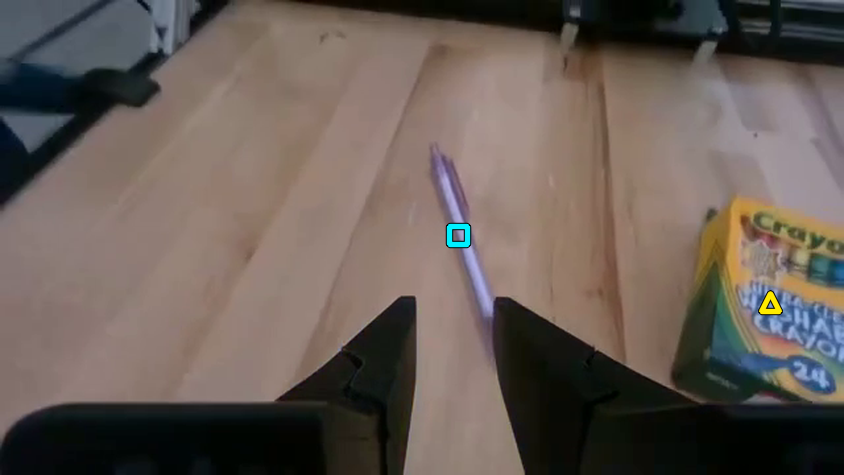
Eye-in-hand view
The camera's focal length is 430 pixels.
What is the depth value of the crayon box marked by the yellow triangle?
Approximately 17.9 cm.
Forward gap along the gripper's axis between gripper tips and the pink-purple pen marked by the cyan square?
Approximately 11.9 cm.
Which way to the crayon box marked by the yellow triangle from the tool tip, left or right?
Right.
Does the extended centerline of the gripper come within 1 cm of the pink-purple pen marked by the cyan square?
No.
